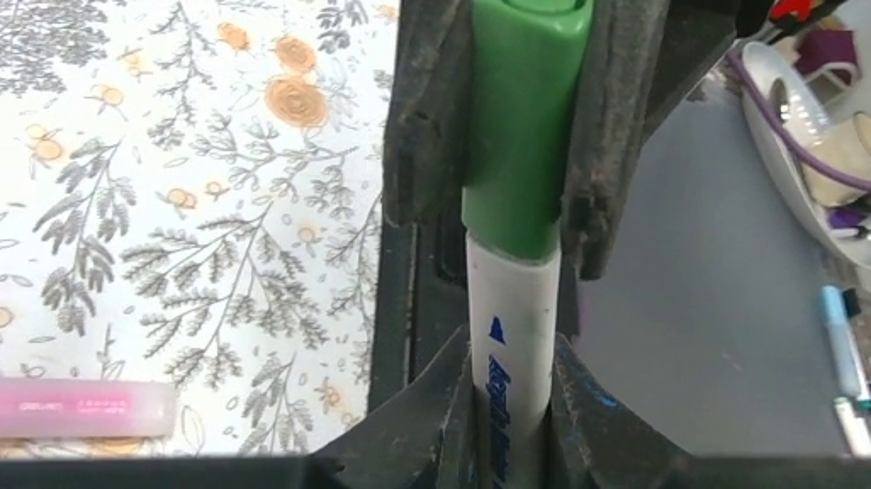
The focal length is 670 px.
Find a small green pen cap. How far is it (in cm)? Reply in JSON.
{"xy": [528, 16], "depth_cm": 6.2}
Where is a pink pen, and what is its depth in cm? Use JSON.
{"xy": [28, 408], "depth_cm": 25.7}
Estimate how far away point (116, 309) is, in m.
0.30
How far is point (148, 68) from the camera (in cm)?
37.1
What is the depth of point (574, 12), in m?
0.06
